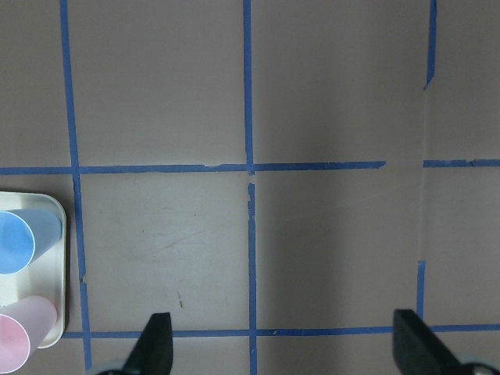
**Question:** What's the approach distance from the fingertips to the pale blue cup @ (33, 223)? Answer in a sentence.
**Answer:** In the pointing direction, the distance still to close between the jaws and the pale blue cup @ (33, 223) is 27.2 centimetres.

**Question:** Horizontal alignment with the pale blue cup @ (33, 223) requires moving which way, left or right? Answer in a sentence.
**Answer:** With the gripper as reference, the pale blue cup @ (33, 223) sits to the left.

